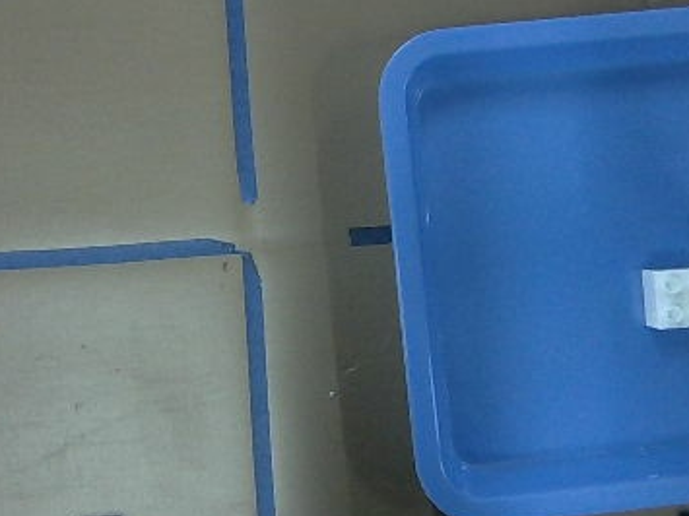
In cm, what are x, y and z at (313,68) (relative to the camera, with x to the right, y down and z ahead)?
(-1.8, -10.8, 50.6)

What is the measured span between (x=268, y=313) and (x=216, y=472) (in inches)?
3.66

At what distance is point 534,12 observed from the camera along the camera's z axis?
51.0 centimetres

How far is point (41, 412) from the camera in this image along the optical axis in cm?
50.5

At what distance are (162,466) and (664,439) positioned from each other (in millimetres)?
283

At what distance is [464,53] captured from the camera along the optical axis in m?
0.48

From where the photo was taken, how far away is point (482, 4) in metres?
0.51

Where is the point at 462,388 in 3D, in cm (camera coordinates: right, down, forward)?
(6.6, 7.3, 51.2)

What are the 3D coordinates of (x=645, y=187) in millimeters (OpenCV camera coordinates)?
(171, -41, 513)

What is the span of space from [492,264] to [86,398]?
0.24m

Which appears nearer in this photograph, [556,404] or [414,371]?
[414,371]

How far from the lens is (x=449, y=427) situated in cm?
51.2

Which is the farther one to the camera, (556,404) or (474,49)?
(556,404)

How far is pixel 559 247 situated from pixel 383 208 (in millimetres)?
103

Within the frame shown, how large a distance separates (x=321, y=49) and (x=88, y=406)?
239 mm

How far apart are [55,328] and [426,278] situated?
209mm

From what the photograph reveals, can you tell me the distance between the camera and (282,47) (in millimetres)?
505

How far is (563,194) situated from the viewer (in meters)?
0.51

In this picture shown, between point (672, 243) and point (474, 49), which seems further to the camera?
point (672, 243)

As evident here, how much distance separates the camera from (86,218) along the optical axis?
19.81 inches

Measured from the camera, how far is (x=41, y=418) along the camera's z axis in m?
0.51
